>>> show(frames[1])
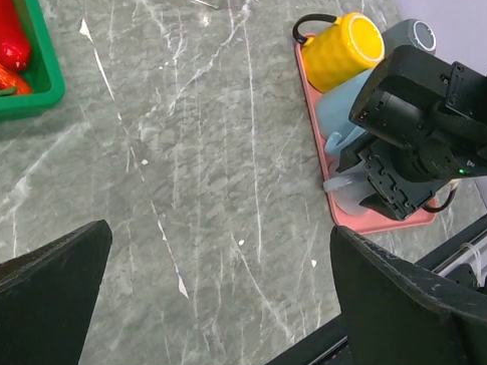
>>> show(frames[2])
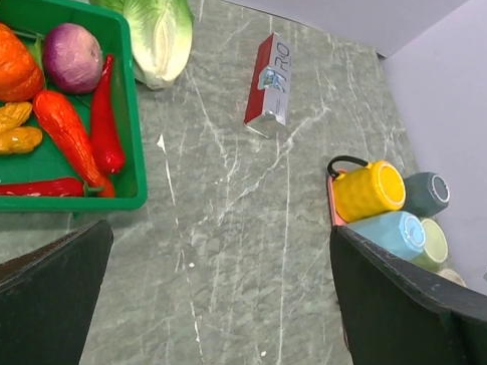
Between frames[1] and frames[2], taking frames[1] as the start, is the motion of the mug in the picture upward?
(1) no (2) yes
1
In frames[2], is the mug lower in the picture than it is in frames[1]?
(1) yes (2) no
1
